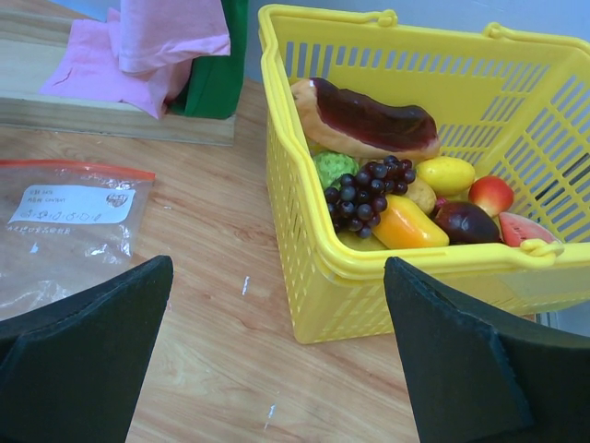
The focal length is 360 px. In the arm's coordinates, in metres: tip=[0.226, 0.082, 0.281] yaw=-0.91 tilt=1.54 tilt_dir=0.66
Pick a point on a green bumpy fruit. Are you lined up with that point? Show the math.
Green bumpy fruit: pixel (333, 165)
Going straight down, the gripper lands at: (235, 404)
Offset right in the picture ~ 0.098 m
Offset up in the picture ~ 0.277 m
Picture right, in the arm's axes = (cos(yaw), sin(yaw)) = (cos(-0.91), sin(-0.91)) = (0.614, -0.790)
Picture up, in the arm's axes = (-sin(yaw), cos(yaw)) = (0.790, 0.614)
Move = offset right * picture right + offset up * picture up = 0.098 * (0.614, -0.790) + 0.277 * (0.790, 0.614) = (0.279, 0.093) m
New position = tip + move = (0.226, 0.082) + (0.279, 0.093) = (0.505, 0.175) m
Length of the move = sqrt(0.279**2 + 0.093**2) = 0.294 m
Lined up (within 0.02 m)? 0.294 >= 0.02, so no
